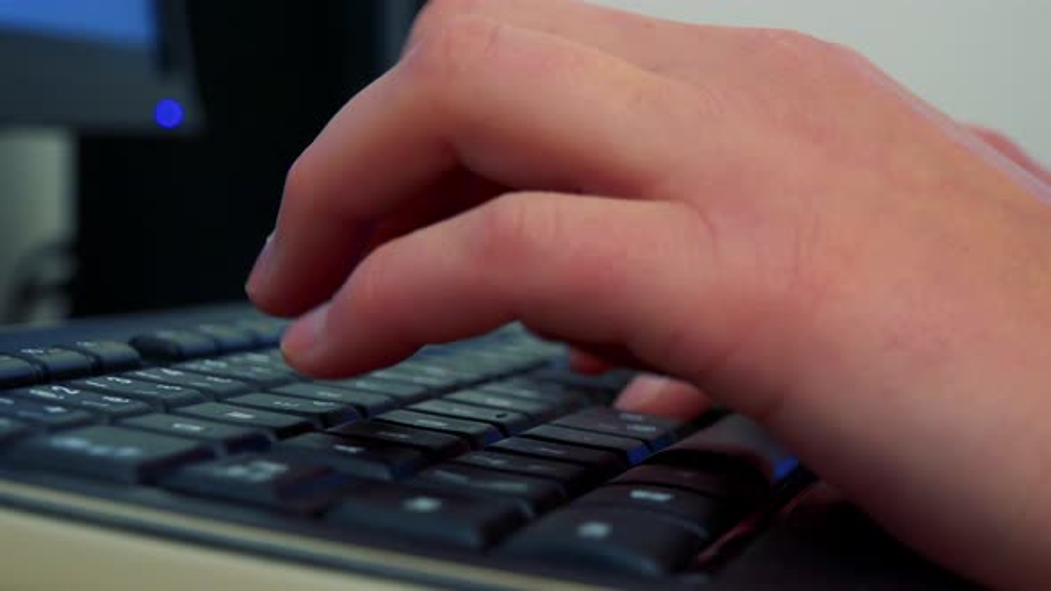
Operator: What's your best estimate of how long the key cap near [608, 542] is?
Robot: 2.0cm
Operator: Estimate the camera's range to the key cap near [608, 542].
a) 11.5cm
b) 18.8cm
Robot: b)
